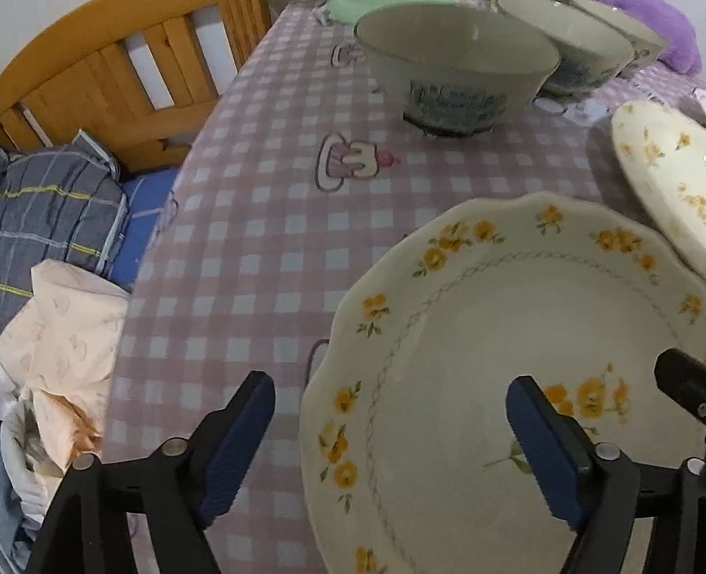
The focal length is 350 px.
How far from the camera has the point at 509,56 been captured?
185 mm

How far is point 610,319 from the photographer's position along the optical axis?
14.0 cm

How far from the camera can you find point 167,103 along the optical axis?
578mm

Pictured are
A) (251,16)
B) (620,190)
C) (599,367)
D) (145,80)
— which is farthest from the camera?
(145,80)

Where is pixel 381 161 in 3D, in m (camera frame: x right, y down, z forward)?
(0.017, -0.078, 0.209)

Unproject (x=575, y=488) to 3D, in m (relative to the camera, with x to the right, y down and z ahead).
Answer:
(0.048, 0.045, 0.057)

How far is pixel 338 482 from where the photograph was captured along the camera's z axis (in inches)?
4.26

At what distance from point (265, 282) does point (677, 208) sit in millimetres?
285

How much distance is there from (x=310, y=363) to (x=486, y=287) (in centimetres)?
8.7

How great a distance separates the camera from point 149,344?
0.166 m

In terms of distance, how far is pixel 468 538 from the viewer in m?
0.108

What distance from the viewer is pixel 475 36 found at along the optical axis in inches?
7.60

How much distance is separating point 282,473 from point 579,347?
147 millimetres

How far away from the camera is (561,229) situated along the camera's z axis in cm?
14.5

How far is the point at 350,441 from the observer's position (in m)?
0.119

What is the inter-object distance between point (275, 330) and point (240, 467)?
0.087m

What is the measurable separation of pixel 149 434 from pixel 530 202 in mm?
217

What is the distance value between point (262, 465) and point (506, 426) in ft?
0.351

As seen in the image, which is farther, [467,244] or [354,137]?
[354,137]

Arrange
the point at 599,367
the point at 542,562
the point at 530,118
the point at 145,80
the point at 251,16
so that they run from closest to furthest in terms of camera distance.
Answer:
the point at 542,562
the point at 599,367
the point at 530,118
the point at 251,16
the point at 145,80

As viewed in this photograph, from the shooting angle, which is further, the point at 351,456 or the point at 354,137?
the point at 354,137

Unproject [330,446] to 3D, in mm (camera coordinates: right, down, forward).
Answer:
(-9, 54, 112)

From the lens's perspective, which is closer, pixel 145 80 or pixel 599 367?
pixel 599 367
